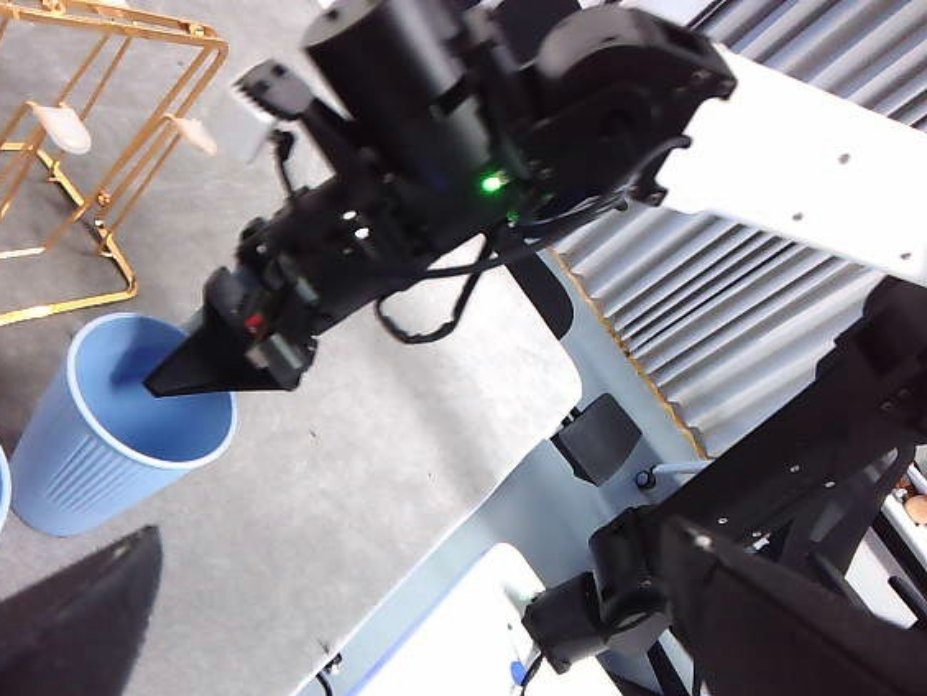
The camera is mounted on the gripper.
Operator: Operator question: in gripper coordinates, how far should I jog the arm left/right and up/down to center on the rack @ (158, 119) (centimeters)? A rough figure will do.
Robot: 15 centimeters to the left, then 7 centimeters up
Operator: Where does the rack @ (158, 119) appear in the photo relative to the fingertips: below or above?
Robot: above
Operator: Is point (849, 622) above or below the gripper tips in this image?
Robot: below
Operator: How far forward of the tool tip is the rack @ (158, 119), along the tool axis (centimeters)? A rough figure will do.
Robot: 36 centimeters
